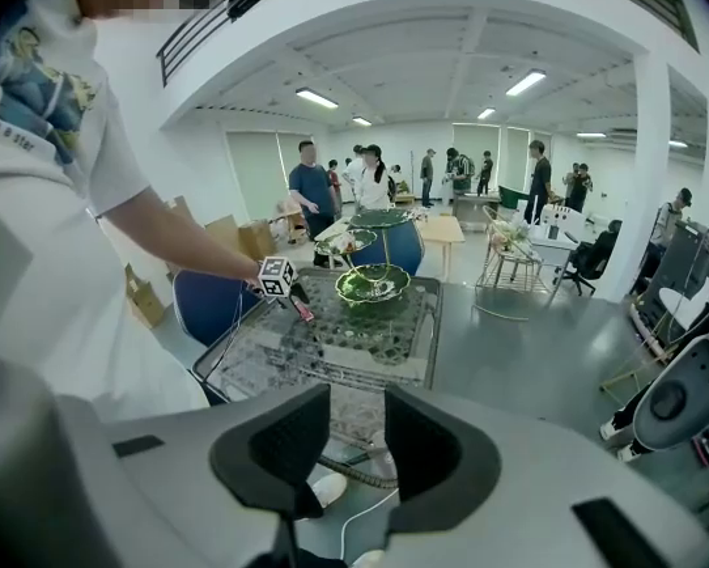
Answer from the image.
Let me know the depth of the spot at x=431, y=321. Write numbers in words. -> fifty-three centimetres
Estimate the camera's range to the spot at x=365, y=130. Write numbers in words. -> five hundred seven centimetres
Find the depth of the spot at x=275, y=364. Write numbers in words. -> forty-eight centimetres
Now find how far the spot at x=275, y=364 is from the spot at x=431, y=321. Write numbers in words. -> forty-four centimetres
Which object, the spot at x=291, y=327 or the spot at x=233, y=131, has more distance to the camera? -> the spot at x=233, y=131
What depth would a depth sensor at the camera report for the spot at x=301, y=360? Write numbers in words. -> forty-eight centimetres
